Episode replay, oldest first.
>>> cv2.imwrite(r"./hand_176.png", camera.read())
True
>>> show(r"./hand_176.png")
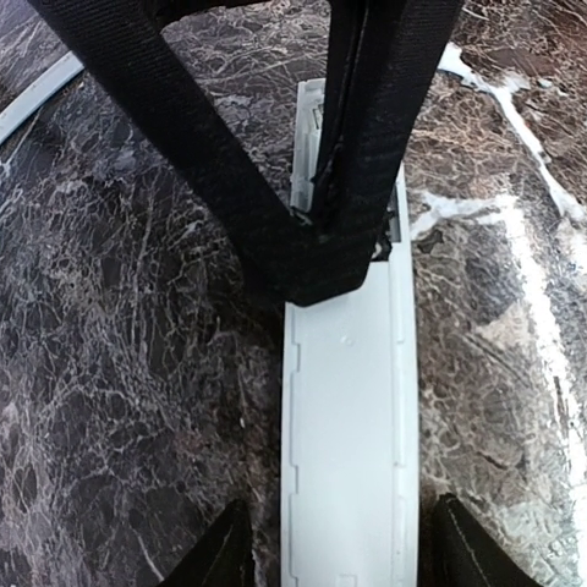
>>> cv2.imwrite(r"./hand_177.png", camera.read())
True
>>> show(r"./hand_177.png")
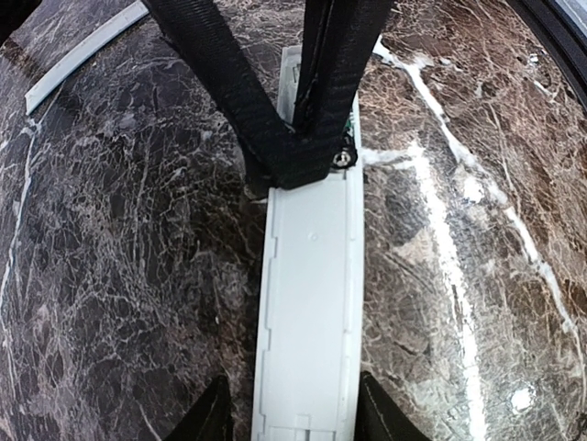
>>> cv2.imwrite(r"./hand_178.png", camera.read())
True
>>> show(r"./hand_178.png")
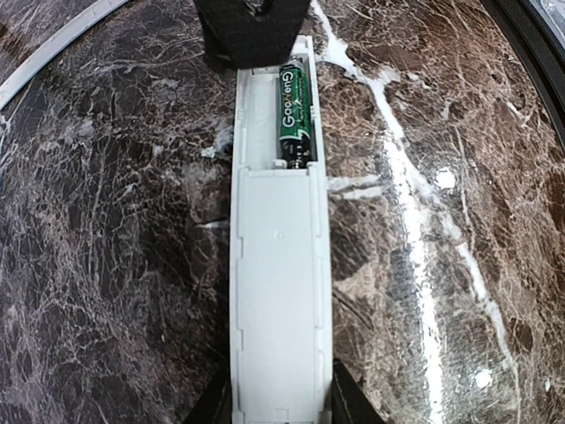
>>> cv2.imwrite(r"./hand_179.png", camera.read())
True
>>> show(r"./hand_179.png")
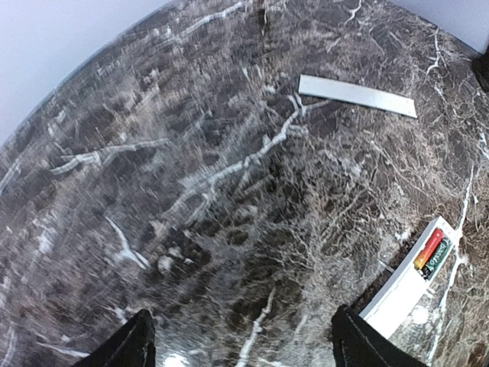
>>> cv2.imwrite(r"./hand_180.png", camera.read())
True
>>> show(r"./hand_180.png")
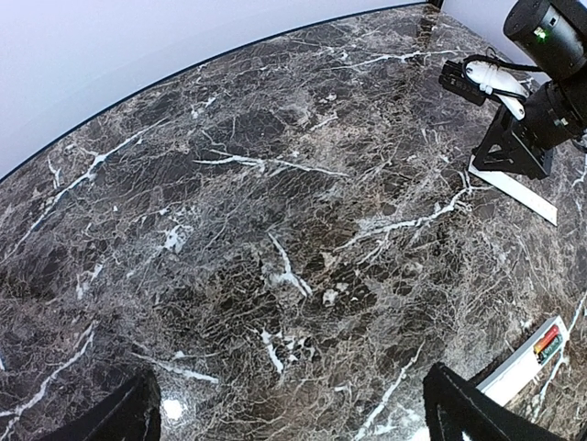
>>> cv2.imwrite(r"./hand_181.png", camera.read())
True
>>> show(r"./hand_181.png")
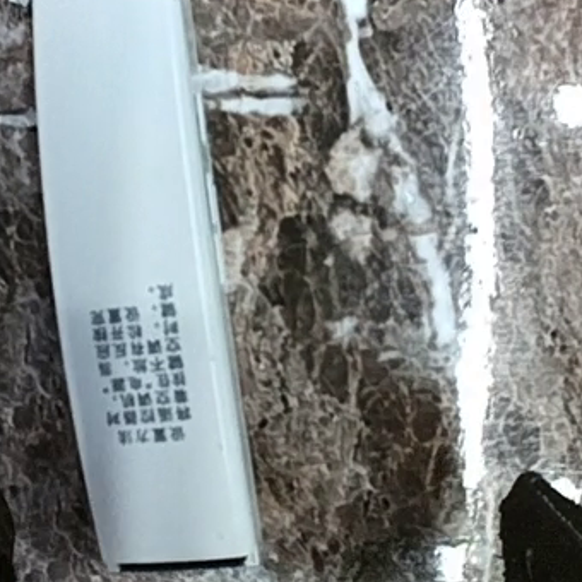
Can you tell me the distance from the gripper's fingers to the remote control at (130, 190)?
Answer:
around 6.1 cm
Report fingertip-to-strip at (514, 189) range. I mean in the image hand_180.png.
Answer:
around 38.6 cm
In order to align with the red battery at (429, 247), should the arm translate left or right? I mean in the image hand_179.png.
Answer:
right
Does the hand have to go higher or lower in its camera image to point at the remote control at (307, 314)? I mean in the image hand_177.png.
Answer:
up
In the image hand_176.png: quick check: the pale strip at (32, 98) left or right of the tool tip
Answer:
left
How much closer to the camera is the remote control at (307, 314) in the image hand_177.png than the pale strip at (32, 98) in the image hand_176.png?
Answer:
9.4 cm
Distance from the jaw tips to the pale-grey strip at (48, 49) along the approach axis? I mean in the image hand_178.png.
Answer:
around 13.0 cm
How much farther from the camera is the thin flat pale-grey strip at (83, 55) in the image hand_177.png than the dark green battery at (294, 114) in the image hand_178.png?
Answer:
7.7 cm
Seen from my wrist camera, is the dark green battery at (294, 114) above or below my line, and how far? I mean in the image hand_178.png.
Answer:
up by 7.7 cm
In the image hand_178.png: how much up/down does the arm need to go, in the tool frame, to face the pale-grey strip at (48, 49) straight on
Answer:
up by 13.4 cm
